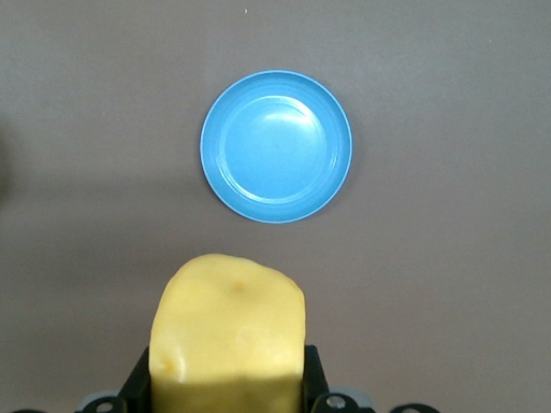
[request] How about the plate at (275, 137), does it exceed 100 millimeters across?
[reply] Yes
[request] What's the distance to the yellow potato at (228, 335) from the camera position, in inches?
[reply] 5.1 inches or so.
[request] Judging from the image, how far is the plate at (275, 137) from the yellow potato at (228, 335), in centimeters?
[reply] Just about 44.9 centimeters.
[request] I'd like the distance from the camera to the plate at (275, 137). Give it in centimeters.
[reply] Around 55.5 centimeters.
